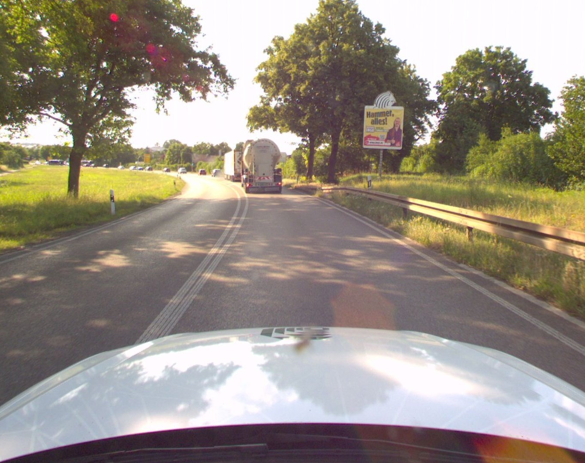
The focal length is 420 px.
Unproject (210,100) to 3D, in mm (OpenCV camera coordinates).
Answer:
(-5798, -8974, 28303)

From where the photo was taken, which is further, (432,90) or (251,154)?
(432,90)

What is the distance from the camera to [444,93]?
53.0 meters

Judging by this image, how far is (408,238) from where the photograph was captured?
31.6 ft

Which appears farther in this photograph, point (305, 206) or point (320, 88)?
point (320, 88)

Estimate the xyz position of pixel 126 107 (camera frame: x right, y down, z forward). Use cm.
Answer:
(-955, -700, 2330)

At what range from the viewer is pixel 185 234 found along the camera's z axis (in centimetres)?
1054

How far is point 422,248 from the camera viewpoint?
27.4ft

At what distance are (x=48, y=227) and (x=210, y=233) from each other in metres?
5.37

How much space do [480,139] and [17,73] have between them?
45.7 meters

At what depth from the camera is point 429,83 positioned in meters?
56.0

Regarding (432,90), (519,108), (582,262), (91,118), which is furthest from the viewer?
(432,90)

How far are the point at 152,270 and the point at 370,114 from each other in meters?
22.8

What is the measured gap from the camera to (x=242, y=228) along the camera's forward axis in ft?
37.2

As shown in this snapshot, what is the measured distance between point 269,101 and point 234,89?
5358 millimetres

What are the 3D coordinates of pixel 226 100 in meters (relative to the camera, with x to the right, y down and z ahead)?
(-4.39, -8.41, 26.50)

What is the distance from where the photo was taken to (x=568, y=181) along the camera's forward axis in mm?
21244

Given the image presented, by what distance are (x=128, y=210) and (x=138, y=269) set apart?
37.7 feet

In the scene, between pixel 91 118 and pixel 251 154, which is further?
pixel 251 154

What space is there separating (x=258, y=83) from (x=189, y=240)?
83.5 feet

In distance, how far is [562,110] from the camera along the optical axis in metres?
20.7

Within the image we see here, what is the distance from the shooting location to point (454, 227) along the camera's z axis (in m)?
9.35

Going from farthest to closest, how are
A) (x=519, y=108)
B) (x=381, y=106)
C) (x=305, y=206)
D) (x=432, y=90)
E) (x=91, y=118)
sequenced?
(x=432, y=90) > (x=519, y=108) > (x=381, y=106) > (x=91, y=118) > (x=305, y=206)
